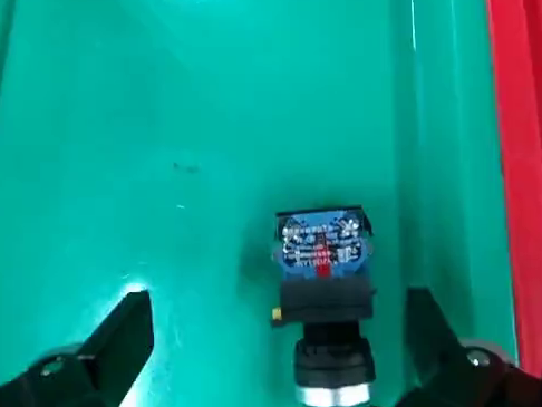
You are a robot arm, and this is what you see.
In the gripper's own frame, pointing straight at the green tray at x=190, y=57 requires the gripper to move up.
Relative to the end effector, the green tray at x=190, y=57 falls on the left.
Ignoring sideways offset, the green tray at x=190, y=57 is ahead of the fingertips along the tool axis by 70 mm.
